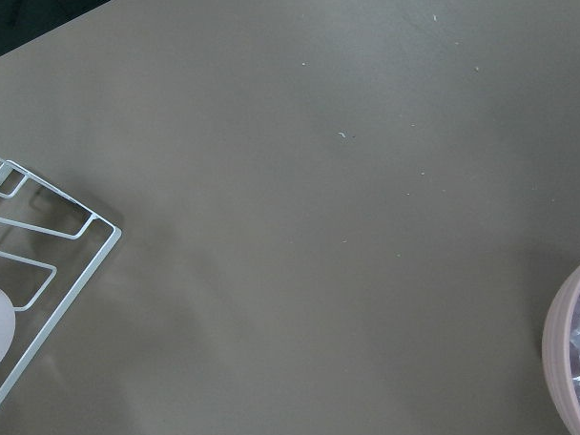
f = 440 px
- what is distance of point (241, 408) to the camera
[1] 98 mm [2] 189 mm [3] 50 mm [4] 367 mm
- 4
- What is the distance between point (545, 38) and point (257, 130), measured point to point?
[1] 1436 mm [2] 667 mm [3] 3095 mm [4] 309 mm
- 4
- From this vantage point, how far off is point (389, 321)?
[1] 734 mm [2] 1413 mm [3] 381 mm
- 3
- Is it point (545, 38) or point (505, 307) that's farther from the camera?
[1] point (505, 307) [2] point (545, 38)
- 2
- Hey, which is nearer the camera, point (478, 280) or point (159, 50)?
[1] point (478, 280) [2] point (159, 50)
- 1
